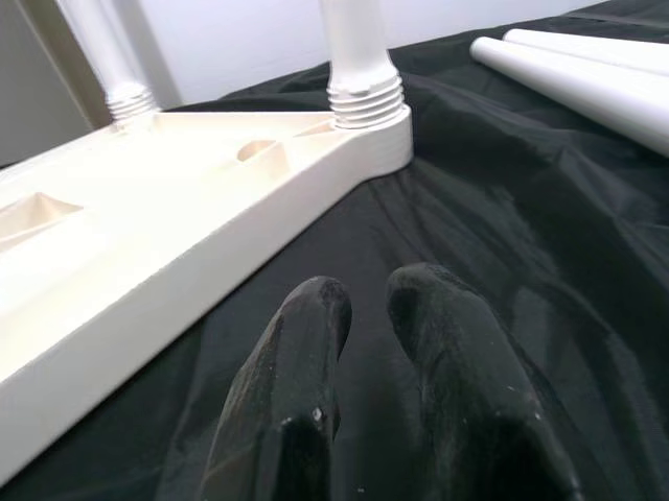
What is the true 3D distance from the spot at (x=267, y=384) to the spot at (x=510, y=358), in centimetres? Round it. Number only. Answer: 4
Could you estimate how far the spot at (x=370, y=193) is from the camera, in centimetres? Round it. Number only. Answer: 26
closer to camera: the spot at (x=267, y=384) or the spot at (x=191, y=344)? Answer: spot at (x=267, y=384)
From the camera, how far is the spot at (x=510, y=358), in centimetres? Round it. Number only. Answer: 6
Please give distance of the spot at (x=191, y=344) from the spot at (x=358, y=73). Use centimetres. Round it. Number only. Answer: 18
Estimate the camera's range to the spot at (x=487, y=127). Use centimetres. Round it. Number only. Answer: 24
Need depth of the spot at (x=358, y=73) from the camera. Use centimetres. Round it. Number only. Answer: 25
